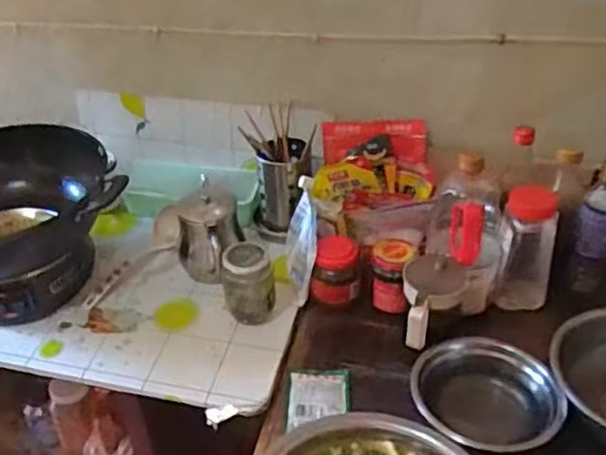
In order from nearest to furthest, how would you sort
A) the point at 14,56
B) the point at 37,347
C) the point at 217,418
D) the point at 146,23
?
the point at 217,418 → the point at 37,347 → the point at 146,23 → the point at 14,56

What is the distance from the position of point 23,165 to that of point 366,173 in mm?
603

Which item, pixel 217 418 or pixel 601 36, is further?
pixel 601 36

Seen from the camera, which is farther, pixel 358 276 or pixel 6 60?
pixel 6 60

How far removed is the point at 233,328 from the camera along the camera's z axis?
1.046 m

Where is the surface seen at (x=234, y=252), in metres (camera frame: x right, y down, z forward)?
(-0.111, 0.040, 1.021)

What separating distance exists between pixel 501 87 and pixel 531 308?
362 mm

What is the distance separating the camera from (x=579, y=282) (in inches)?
42.50

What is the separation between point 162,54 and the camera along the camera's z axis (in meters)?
1.193

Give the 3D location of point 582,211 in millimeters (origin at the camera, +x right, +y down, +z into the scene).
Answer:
(428, -24, 1059)

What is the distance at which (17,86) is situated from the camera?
51.88 inches

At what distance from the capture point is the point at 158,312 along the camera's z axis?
3.494 feet

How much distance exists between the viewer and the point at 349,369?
3.286 feet

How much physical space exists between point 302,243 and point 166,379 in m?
0.313

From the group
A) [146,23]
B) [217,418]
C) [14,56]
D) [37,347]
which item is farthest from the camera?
[14,56]

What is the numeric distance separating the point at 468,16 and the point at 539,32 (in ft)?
0.358

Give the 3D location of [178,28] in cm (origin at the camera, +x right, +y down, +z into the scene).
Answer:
(-22.9, -36.4, 116.1)

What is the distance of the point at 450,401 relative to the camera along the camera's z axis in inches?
36.81

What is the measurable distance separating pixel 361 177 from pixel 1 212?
2.100 ft

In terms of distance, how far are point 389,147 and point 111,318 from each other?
21.90 inches

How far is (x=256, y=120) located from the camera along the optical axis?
122.2 cm

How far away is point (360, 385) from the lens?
975 mm

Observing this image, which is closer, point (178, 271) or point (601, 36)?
point (601, 36)
